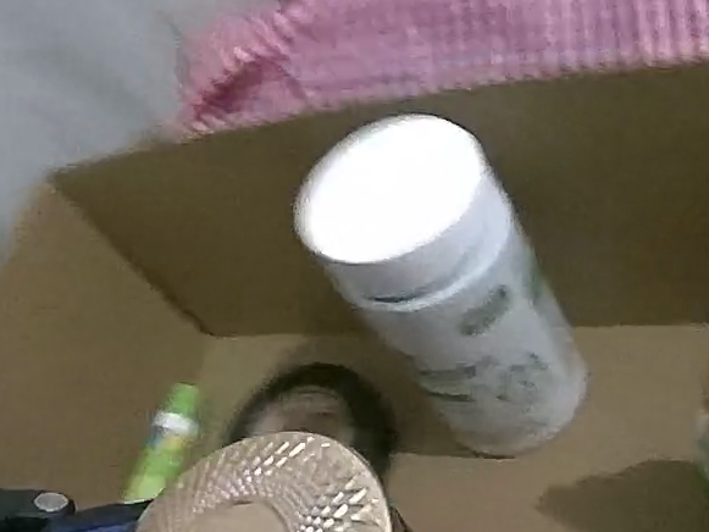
the white pill bottle at pixel column 406, row 219 camera depth	23.8cm
the white pill bottle at pixel column 406, row 219 est. width	5.0cm
